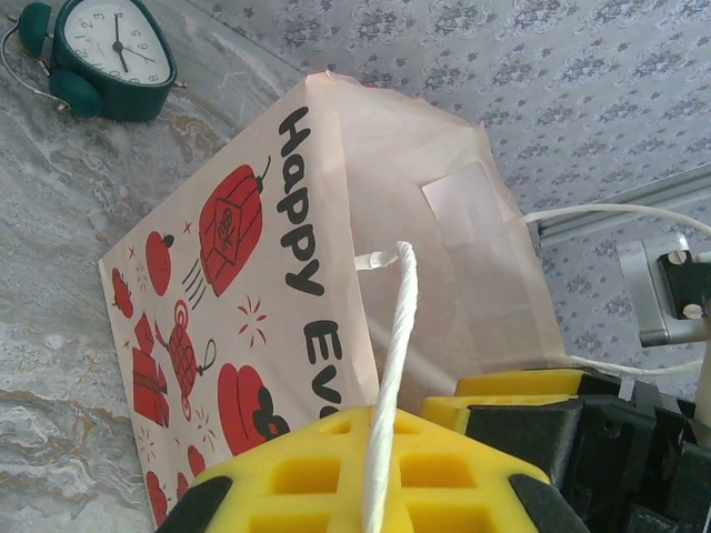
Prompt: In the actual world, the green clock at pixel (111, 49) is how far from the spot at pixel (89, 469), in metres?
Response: Around 0.309 metres

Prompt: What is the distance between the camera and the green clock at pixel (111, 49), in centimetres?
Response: Around 33.2 centimetres

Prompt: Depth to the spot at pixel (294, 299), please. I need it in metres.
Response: Around 0.153 metres

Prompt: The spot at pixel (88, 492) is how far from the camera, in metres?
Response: Around 0.291 metres

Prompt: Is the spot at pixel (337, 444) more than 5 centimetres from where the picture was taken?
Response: Yes

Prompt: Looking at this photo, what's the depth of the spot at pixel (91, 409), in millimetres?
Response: Around 304 millimetres

